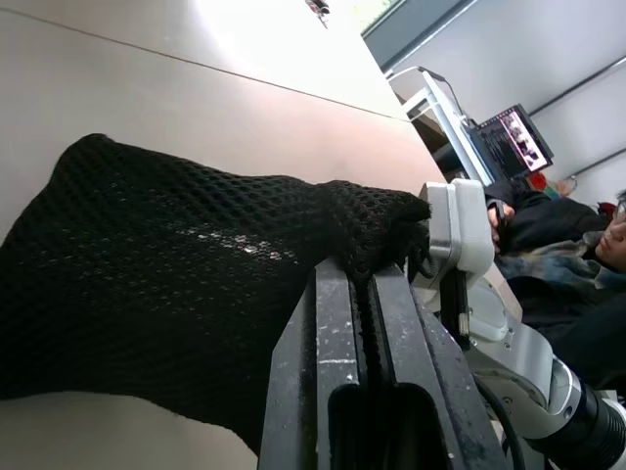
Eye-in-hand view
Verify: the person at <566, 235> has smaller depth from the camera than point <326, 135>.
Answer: nope
